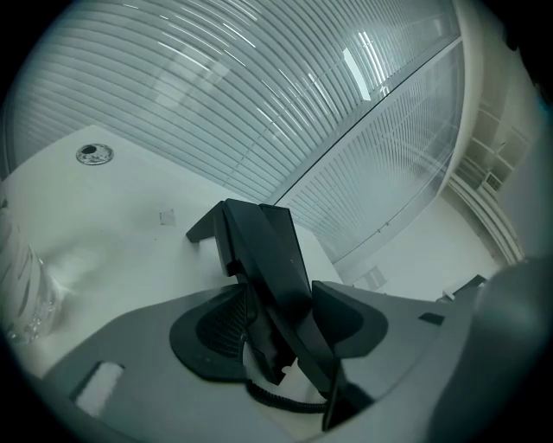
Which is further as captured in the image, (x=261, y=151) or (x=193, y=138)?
(x=261, y=151)

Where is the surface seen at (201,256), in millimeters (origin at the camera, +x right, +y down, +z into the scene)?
(-101, 48, 156)

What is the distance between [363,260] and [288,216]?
2.046 m

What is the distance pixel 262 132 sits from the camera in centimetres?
28.3

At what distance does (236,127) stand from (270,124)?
0.272 ft

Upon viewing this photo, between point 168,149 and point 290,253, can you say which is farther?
point 168,149

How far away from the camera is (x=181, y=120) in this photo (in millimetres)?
199

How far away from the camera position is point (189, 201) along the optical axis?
20.1 centimetres

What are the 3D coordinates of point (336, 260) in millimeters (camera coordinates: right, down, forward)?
(568, 382, 1172)

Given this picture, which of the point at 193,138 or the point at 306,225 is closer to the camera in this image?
the point at 193,138

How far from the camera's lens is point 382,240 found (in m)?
1.363

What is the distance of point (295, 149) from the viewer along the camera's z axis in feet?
1.120

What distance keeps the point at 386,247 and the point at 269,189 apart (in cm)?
214.3

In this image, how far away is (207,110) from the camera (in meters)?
0.206

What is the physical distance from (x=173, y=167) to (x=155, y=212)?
0.136 m

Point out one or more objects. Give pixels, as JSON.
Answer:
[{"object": "cord", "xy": [285, 401]}, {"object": "black handset", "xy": [274, 285]}]

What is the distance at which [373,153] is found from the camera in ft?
1.391

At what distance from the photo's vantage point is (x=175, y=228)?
0.493 ft
